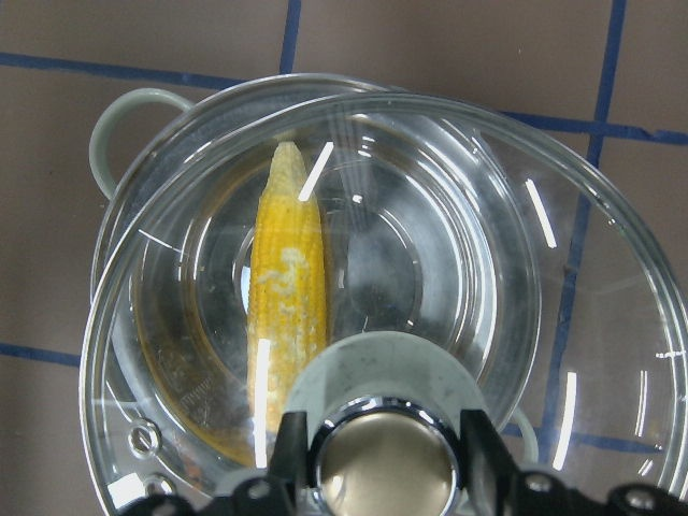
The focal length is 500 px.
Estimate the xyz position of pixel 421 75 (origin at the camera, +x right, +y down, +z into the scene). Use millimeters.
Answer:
(58, -139, 381)

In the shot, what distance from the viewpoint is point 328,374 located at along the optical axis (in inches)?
6.39

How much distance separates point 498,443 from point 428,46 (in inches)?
12.77

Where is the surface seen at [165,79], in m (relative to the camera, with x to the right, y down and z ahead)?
(-0.144, -0.142, 0.396)

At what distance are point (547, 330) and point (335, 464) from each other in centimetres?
29.3

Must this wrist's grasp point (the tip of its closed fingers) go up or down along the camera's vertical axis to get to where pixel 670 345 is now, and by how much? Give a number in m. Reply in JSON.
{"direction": "up", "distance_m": 0.023}

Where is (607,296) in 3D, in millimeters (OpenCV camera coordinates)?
(200, 29, 382)

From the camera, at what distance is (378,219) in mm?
294

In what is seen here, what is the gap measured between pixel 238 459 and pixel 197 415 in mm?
32

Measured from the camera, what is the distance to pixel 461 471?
0.142 m

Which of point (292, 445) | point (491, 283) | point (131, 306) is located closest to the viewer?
point (292, 445)

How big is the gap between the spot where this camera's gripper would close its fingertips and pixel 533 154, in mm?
125

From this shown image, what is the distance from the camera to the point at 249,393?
0.299 meters

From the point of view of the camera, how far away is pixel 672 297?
195mm

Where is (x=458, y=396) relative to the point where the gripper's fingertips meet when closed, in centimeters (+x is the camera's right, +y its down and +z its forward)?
(2.4, -1.3, 0.1)

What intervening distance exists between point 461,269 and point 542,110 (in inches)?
6.59

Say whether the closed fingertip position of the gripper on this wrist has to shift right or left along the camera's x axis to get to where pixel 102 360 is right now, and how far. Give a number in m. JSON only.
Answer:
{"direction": "left", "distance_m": 0.111}

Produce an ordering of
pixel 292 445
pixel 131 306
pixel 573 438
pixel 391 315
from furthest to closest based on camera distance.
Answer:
pixel 573 438
pixel 391 315
pixel 131 306
pixel 292 445

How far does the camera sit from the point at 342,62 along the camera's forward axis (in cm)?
38.4

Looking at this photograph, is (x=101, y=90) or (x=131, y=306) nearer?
(x=131, y=306)

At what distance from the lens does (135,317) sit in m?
0.237

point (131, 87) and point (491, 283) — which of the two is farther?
point (131, 87)

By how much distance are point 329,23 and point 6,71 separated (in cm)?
26.6

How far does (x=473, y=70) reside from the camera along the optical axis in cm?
37.8

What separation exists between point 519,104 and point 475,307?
177mm

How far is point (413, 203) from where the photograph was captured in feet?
0.926

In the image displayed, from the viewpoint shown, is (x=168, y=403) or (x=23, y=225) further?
(x=23, y=225)
